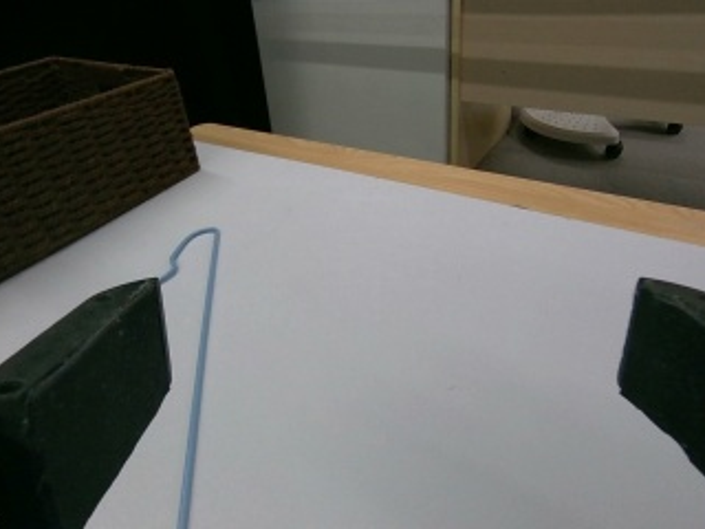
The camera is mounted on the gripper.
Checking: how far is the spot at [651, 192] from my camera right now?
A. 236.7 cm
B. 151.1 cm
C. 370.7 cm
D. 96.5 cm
B
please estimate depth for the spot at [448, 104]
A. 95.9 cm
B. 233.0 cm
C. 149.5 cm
C
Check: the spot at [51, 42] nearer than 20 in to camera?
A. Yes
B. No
B
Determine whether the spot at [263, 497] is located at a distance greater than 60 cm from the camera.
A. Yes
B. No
B
